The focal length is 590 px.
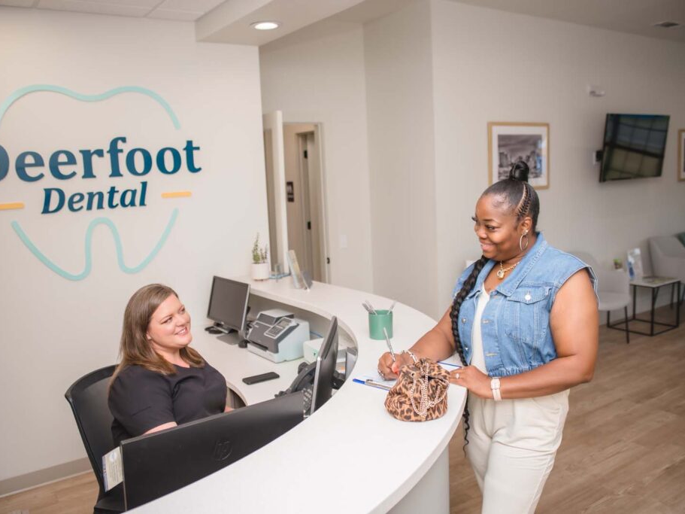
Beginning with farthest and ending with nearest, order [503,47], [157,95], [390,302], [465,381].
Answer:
[503,47] > [157,95] > [390,302] > [465,381]

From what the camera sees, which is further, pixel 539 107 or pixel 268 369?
pixel 539 107

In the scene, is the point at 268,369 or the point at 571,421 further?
the point at 571,421

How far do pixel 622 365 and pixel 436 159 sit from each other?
2.42 meters

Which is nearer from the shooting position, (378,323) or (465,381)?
(465,381)

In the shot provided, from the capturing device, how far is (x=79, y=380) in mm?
2355

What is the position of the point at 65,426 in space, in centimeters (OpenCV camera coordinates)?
(-174, 106, 367)

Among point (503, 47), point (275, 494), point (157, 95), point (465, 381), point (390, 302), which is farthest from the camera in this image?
point (503, 47)

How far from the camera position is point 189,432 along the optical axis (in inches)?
55.8

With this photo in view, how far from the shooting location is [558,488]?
3196mm

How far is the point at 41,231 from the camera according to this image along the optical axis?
3.52m

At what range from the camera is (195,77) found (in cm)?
400

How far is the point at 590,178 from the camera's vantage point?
6154 millimetres

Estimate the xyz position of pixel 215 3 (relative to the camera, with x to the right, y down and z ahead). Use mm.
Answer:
(-764, -1523, 3524)

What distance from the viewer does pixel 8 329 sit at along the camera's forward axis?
347 cm

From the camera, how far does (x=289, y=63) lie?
16.7 ft

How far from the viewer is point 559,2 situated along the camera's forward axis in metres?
4.95

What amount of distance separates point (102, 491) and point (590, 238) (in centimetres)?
541

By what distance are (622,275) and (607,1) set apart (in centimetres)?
254

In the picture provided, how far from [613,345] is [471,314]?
4463mm

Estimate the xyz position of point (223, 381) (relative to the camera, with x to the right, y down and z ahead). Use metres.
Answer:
(-0.46, 0.48, 2.25)

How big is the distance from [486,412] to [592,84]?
17.0 ft

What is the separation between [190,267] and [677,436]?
3.38 metres
